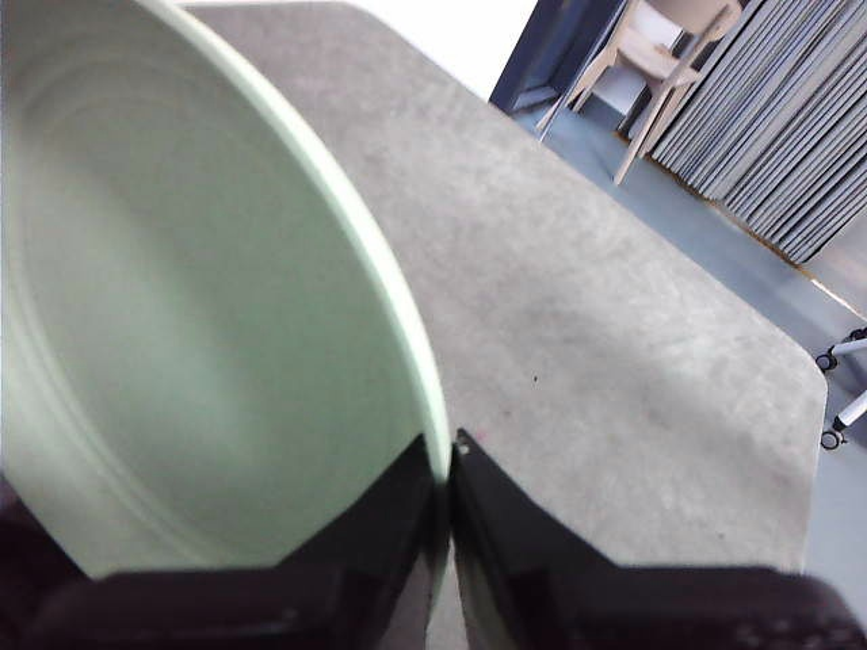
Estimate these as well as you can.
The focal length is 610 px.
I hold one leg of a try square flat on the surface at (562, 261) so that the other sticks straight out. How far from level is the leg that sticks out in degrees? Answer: Roughly 90 deg
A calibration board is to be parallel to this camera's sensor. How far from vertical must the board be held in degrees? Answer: Roughly 41 deg
